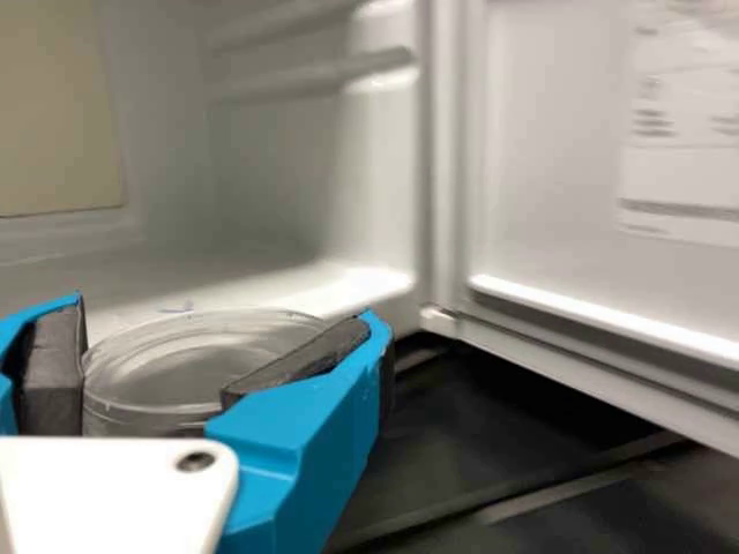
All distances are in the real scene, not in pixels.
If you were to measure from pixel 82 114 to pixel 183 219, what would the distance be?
118 millimetres

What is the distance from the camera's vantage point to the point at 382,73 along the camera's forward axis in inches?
12.82

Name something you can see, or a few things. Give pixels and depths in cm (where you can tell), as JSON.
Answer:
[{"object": "petri dish", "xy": [174, 374]}, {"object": "incubator", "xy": [290, 151], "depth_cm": 41.1}]

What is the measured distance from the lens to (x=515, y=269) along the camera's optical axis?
284 millimetres

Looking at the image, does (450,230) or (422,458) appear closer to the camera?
(422,458)

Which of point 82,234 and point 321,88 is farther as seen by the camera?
point 82,234

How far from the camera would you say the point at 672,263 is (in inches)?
8.33

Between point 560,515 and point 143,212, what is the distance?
0.404 m

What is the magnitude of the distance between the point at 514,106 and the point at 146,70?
335mm

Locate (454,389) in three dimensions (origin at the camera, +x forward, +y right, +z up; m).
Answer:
(0.345, 0.058, -0.077)

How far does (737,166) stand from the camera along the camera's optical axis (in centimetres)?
18.5

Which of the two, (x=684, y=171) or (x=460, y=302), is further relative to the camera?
(x=460, y=302)

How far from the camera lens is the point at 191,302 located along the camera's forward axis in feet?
1.018

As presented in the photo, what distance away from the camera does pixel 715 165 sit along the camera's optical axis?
0.626 ft

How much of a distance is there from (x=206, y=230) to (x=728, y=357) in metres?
0.433

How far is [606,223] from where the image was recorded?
233 mm

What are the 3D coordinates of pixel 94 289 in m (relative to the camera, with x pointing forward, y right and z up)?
(0.345, -0.180, -0.010)

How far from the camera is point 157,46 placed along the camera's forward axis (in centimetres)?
45.2
